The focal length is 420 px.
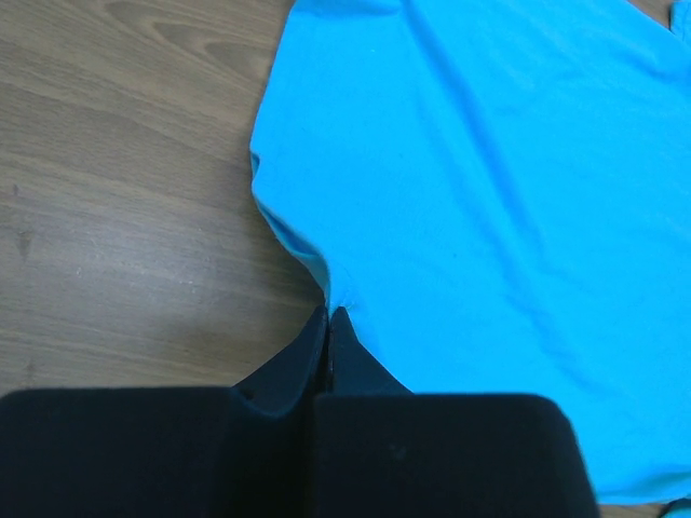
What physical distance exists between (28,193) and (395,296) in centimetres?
19.4

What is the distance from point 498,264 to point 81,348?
24.6cm

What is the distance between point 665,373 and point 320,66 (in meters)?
0.35

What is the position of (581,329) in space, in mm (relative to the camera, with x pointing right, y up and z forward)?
(170, -48, 306)

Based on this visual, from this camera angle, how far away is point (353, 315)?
0.24 metres

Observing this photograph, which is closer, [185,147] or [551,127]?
[185,147]

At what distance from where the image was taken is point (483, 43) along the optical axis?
307 millimetres

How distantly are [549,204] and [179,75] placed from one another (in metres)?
0.26

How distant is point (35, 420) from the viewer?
0.105ft

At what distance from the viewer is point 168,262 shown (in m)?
0.21

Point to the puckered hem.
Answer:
(324, 283)

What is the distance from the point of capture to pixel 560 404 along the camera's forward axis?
0.956ft

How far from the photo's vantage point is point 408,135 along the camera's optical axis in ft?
0.90

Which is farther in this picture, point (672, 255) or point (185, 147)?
point (672, 255)

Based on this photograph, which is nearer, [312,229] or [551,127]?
[312,229]

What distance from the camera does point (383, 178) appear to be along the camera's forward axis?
0.860 ft

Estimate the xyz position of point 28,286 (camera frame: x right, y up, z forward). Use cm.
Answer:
(-14.5, -1.0, 19.0)

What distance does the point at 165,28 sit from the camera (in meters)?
0.23
